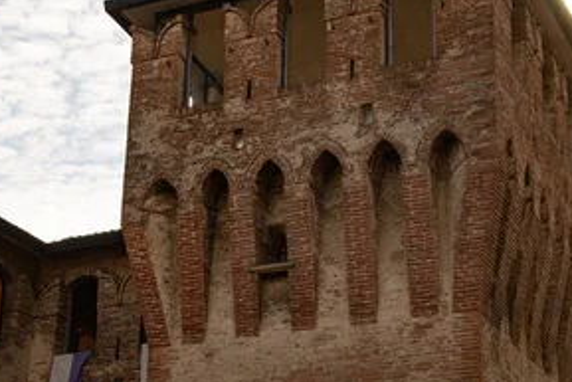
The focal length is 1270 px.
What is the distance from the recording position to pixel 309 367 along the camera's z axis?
55.1 feet

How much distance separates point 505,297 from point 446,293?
1.20 m

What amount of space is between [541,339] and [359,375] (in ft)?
11.7

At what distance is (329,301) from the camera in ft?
56.0

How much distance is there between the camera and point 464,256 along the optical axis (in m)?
16.4

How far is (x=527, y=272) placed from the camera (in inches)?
703

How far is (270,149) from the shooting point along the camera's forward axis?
58.8 ft

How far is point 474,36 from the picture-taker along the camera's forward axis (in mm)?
17311

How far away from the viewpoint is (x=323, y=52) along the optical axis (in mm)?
19878

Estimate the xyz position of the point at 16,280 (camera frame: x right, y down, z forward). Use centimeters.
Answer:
(-469, 155, 2193)

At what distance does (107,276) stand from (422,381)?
754 centimetres

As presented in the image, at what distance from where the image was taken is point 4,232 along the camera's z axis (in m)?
21.6

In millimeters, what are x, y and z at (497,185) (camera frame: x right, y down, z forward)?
(2733, -76, 16468)

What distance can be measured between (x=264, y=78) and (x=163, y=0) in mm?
2458

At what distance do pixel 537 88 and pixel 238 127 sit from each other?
4.52m

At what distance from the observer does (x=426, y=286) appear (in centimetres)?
1643

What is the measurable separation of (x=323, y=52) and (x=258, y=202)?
3.22 metres

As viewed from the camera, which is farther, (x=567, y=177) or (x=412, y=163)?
(x=567, y=177)

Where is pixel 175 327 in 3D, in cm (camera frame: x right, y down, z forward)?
(-157, 194, 1796)

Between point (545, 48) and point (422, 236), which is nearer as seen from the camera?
point (422, 236)

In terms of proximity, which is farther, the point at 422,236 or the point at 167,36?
the point at 167,36
